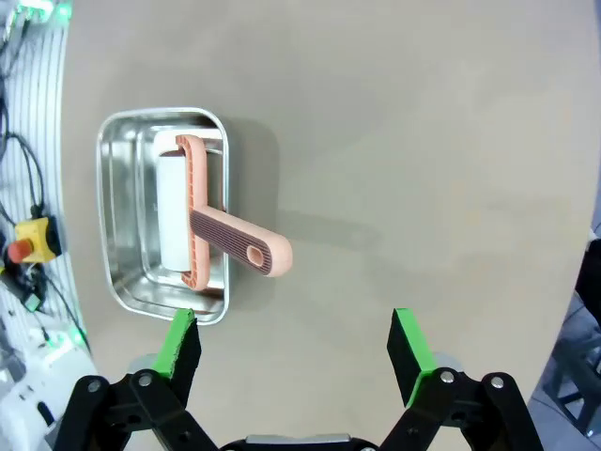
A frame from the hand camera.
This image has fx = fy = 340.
As seen in the photo, which lies farther from the camera: the point at [225, 292] or the point at [78, 138]?
Answer: point at [78, 138]
Camera-to-point at [287, 308] range (inches)? Digits only.
Answer: 13.2
Distance between the point at [287, 308] and the point at [337, 139] please
[inches] Digits only.
Answer: 6.7
What's the distance to the point at [31, 120] from the camera position (inches)? Digits only.
Answer: 19.1
What's the depth of the point at [488, 18] in this frame (inches)? Digits only.
Answer: 9.2
Camera distance of the point at [255, 183] (inches)? Digits only.
Answer: 12.1
Depth estimate for the point at [337, 139], please. [inches] Digits only.
Answer: 11.3
If I drew a straight line from the point at [488, 18] to the point at [225, 292], how long would it be (inches)? Digits only.
Answer: 13.5
